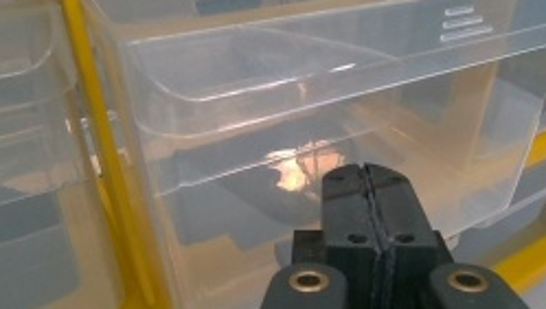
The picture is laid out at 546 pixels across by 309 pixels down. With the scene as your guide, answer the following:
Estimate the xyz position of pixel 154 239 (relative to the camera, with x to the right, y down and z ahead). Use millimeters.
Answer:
(-28, 20, 115)

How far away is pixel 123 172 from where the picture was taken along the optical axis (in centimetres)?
10.7

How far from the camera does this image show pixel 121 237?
0.118m

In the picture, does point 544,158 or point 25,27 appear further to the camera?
point 544,158

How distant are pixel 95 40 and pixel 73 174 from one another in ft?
0.135

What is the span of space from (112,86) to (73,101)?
28mm

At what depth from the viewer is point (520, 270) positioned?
10.15 inches

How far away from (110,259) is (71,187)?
23mm

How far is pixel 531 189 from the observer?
20.0 cm

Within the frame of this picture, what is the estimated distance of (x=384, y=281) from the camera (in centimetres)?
7.9

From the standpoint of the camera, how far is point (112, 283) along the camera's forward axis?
12.3 cm

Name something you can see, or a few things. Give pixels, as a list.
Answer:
- clear drawer (340, 79)

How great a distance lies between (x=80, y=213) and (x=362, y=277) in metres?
0.067

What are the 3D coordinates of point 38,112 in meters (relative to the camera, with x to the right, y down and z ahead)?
(-0.044, -0.008, 0.095)

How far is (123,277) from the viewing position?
0.408 feet

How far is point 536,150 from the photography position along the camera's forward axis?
0.196m
